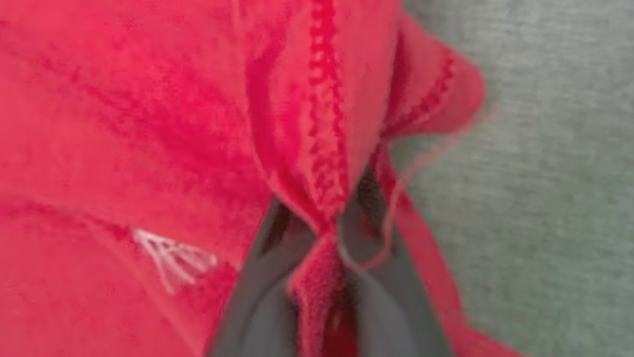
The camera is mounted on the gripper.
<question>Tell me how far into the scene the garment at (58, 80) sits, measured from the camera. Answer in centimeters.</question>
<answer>Approximately 13.7 cm.</answer>
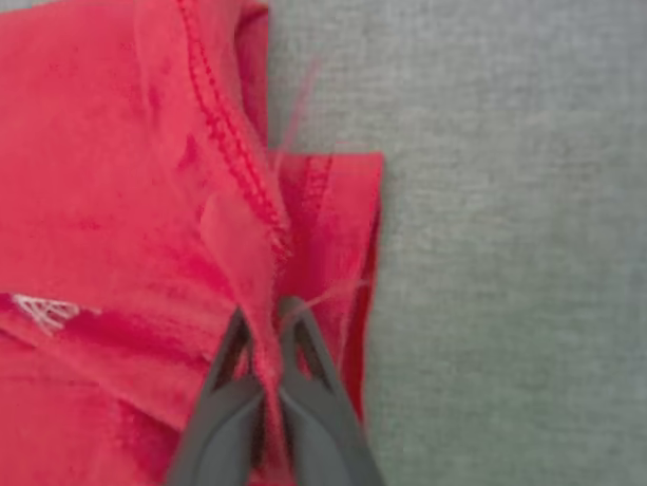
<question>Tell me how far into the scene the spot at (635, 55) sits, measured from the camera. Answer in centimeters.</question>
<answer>Approximately 12.5 cm.</answer>
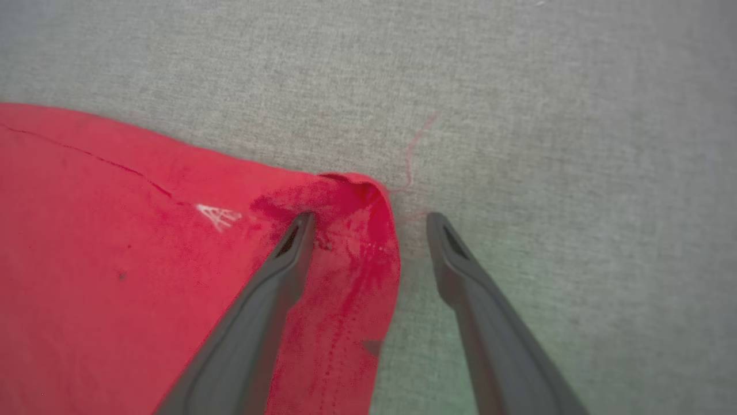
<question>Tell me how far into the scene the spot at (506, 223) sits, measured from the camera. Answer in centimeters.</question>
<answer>Approximately 10.7 cm.</answer>
